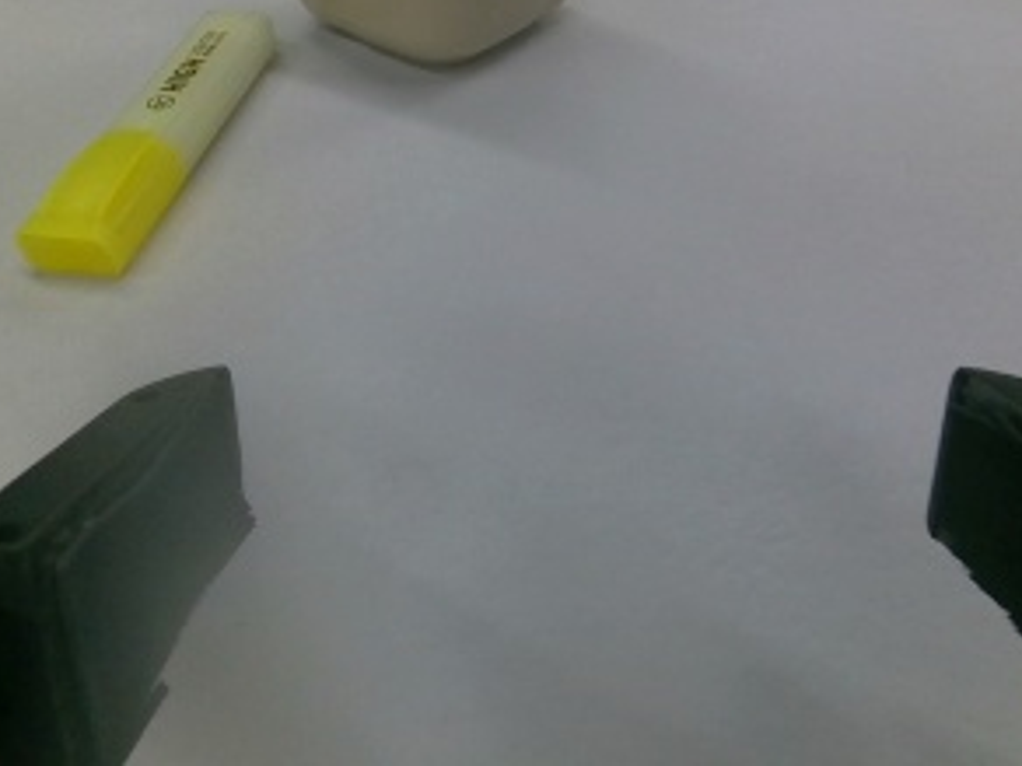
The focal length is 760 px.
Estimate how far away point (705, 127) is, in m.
0.230
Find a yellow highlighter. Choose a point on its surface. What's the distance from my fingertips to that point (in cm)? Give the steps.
Where the fingertips would meet: at (577, 389), depth ≈ 11.2 cm
Yellow highlighter: at (89, 229), depth ≈ 17.1 cm
Forward = object depth - fingertip depth = 17.1 - 11.2 = 5.9 cm
Right of the fingertips ≈ -10.5 cm
Down from the fingertips ≈ -3.3 cm
Straight-line distance = √(forward² + right² + down²) = √(5.9² + (-10.5)² + (-3.3)²) = 12.5 cm
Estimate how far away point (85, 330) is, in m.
0.168
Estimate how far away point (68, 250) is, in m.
0.172
